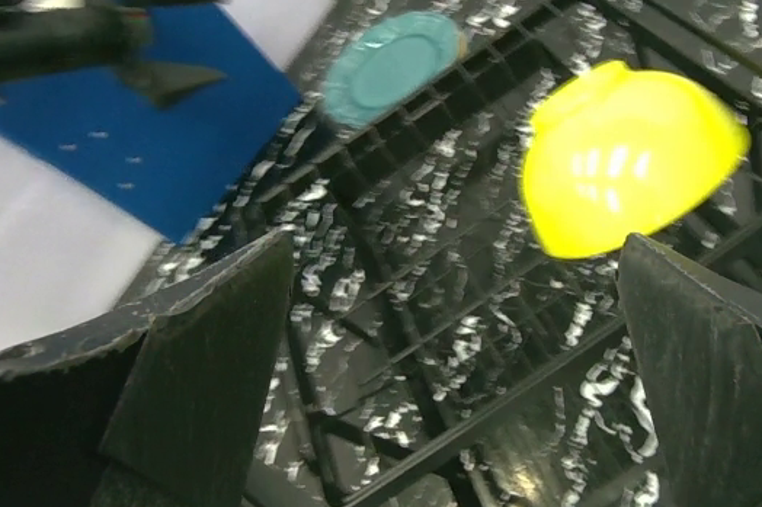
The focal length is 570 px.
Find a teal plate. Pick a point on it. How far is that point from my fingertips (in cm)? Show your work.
Where the fingertips would meet: pixel (449, 246), depth ≈ 14.9 cm
Teal plate: pixel (407, 48), depth ≈ 79.0 cm
Ahead = object depth - fingertip depth = 79.0 - 14.9 = 64.1 cm
Right of the fingertips ≈ -6.6 cm
Down from the fingertips ≈ -19.0 cm
Distance = √(ahead² + right² + down²) = √(64.1² + (-6.6)² + (-19.0)²) = 67.2 cm
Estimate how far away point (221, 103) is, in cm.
77.8
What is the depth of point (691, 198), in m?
0.229
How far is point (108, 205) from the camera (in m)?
0.774
